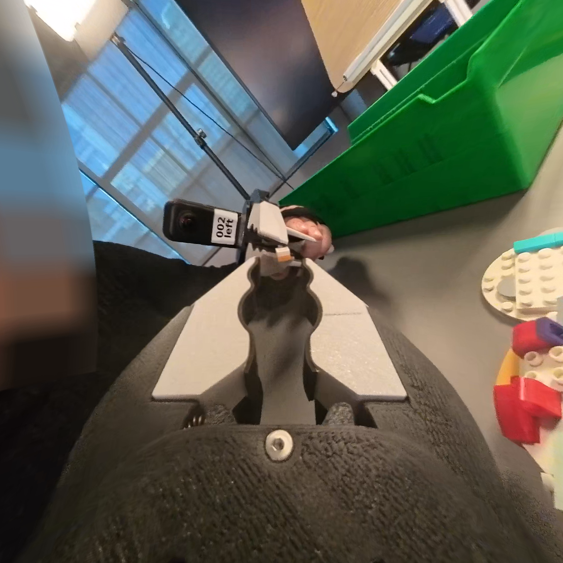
Operator: Which of the green bin at (426, 152) and the teal bar at (536, 243) is the camera farther from? Answer in a sentence.
Robot: In this photo, of the green bin at (426, 152) and the teal bar at (536, 243), the more distant one is the green bin.
Operator: Straight-line distance, the round white plate at (517, 283) to the green bin at (426, 152)? Answer in a sentence.
Robot: The distance separating the round white plate at (517, 283) and the green bin at (426, 152) is roughly 0.120 meters.
Operator: Distance of the teal bar at (536, 243) relative to the spot at (243, 128)? Answer in a sentence.
Robot: Measured point to point, the spot at (243, 128) and the teal bar at (536, 243) are 2.936 meters apart.
Operator: What's the distance to the spot at (135, 206) from the camera position? Use a full sentence.
Robot: The distance from the camera to the spot at (135, 206) comes out to 2.675 meters.
Operator: Estimate the camera's range to the round white plate at (517, 283). Answer in a sentence.
Robot: From the viewpoint of this photo, the round white plate at (517, 283) is 0.126 meters away.
Operator: Can you tell how far the spot at (505, 383) is from the camera? Answer in a sentence.
Robot: From the lens, the spot at (505, 383) is about 0.093 meters away.
Operator: Which is nearer in depth, the spot at (462, 320) or the spot at (177, 233)? Answer in a sentence.
Robot: Of the spot at (462, 320) and the spot at (177, 233), the lower depth value goes to the spot at (462, 320).
